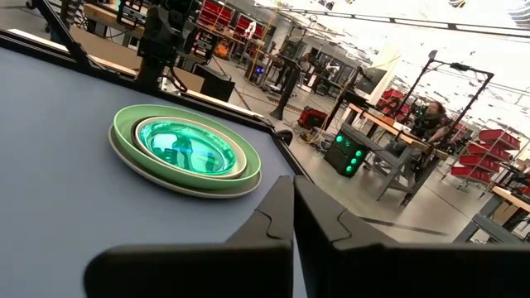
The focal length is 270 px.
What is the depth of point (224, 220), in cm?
36.8
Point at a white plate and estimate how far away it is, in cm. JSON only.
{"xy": [236, 172], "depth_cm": 42.3}
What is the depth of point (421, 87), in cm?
431.4
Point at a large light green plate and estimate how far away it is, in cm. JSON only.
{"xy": [133, 112], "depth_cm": 46.1}
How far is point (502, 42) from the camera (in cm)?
403.1
